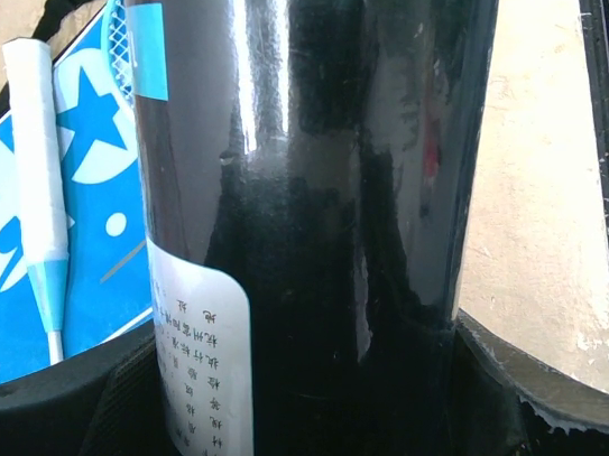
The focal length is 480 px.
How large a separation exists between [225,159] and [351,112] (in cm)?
1.9

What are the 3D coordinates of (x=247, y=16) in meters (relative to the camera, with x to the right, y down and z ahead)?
(-0.007, -0.027, 0.062)

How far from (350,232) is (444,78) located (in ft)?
0.085

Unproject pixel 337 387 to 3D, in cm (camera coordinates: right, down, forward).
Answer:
(0.5, 2.6, 7.8)

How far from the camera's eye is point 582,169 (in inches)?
10.18

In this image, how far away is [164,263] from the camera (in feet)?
0.271

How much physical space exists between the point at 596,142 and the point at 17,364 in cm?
37.7

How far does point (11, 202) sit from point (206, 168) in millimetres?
344

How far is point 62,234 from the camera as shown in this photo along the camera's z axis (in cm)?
32.9

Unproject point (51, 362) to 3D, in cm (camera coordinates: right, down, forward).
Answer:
(-15.7, 8.4, 31.5)

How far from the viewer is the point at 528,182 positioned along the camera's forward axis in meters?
0.266

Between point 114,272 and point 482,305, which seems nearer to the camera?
point 482,305

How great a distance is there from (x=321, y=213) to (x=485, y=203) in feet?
0.746

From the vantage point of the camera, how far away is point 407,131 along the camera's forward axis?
2.64 inches

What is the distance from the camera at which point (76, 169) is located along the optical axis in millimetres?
352

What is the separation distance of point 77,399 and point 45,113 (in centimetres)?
32.3

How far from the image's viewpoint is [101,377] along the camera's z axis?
0.089 m

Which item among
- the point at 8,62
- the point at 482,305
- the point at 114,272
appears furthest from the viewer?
the point at 8,62

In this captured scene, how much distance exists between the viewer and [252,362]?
0.256 feet

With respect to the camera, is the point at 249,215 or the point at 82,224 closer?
the point at 249,215

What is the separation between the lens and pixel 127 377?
9.6 cm

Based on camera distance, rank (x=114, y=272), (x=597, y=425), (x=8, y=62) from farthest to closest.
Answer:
1. (x=8, y=62)
2. (x=114, y=272)
3. (x=597, y=425)

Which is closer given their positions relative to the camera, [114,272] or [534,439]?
[534,439]
